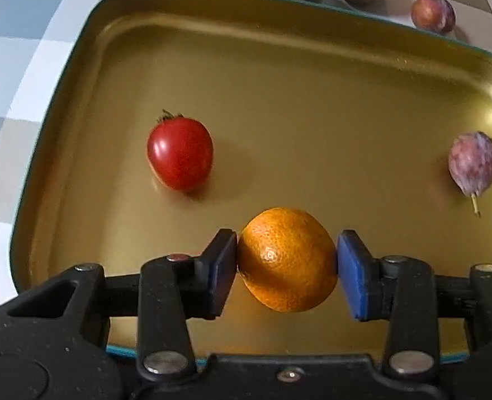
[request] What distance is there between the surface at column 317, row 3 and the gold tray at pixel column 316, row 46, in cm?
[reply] 3.0cm
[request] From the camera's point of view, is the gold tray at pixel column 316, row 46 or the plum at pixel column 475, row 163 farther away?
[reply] the gold tray
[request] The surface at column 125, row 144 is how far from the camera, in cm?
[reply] 22.5cm
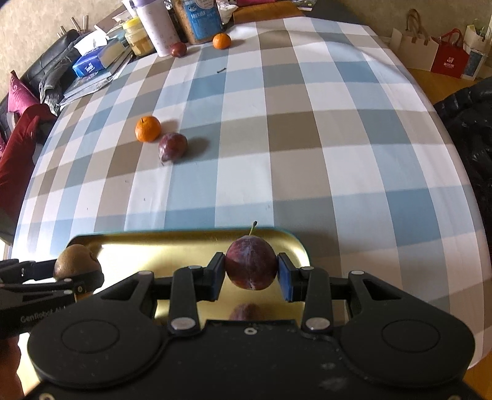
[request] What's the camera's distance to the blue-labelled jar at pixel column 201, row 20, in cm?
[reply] 37.0cm
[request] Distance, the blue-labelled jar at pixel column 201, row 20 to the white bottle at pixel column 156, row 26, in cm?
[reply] 10.0cm
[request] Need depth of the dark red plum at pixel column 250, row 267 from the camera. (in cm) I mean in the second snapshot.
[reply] 12.5cm
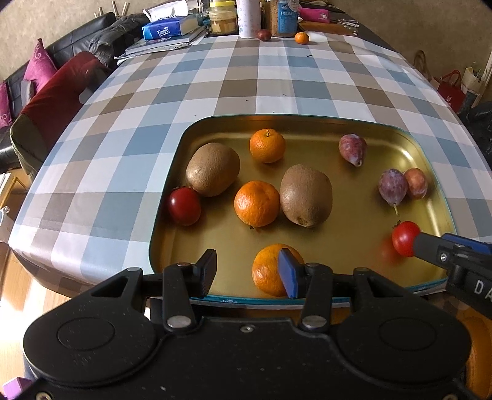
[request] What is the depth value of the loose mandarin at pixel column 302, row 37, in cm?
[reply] 47.5cm
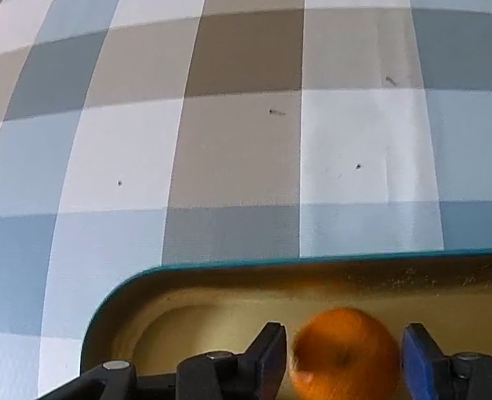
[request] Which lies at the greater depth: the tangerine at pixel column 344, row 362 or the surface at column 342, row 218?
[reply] the surface at column 342, row 218
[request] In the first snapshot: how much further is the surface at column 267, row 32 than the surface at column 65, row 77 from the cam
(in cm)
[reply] 6.0cm
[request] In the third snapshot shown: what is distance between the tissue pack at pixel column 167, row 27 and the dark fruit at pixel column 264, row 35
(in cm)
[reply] 31.4cm
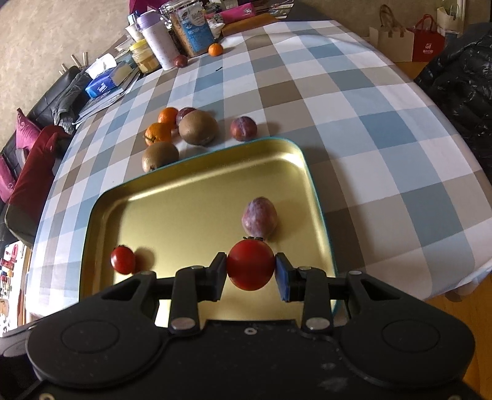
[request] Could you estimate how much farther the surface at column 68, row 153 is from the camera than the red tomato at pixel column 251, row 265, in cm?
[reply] 39.1cm
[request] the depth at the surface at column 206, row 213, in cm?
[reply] 26.5cm
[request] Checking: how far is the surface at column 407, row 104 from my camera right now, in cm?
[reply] 26.6cm
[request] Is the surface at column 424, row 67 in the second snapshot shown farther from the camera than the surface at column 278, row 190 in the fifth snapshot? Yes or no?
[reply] yes
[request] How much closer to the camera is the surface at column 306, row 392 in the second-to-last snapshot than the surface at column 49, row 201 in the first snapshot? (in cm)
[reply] 4.4cm
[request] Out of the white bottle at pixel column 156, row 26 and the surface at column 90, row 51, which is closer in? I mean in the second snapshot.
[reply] the white bottle at pixel column 156, row 26
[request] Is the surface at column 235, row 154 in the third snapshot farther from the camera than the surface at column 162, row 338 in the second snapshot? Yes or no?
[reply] yes
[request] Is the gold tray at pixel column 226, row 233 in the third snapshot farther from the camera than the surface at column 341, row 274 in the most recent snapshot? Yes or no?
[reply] yes
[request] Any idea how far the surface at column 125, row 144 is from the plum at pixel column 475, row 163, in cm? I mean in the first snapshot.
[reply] 20.3cm
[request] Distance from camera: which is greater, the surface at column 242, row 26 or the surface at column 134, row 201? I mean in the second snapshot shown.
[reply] the surface at column 242, row 26
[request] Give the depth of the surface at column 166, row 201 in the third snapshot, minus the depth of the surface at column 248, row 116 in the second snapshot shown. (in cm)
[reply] -8.6cm
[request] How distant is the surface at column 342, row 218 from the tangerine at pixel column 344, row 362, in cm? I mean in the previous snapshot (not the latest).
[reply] 7.4cm
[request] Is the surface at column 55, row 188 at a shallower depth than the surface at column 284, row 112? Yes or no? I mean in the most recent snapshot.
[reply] no
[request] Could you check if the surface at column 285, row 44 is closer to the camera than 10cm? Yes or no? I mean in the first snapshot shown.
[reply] no
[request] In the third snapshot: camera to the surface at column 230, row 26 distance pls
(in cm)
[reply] 54.2cm
